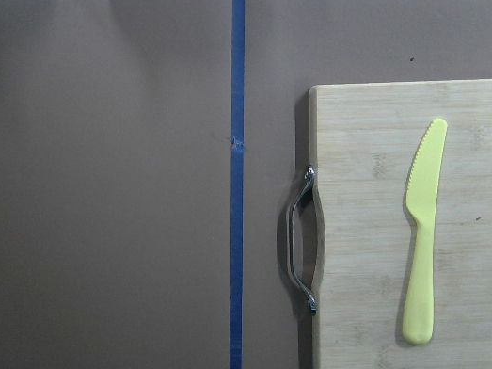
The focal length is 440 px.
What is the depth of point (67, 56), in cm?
34.5
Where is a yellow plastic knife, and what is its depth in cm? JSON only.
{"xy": [421, 237], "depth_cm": 33.8}
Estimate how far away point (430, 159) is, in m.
0.335
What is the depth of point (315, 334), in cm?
34.7
